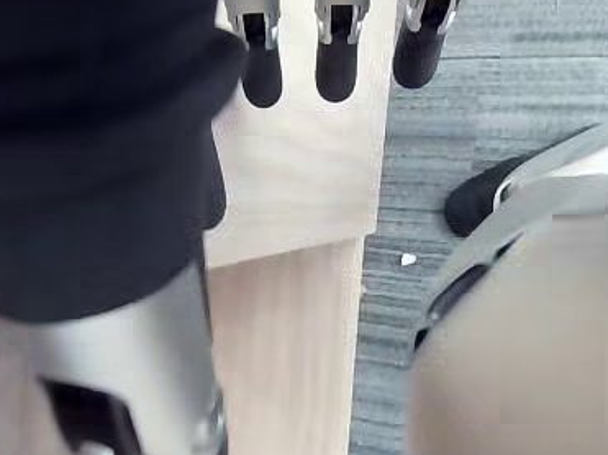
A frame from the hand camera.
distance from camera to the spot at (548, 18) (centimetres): 55
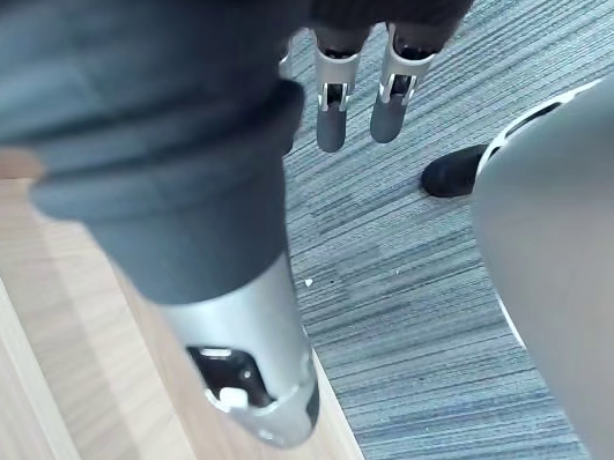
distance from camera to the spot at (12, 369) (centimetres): 30
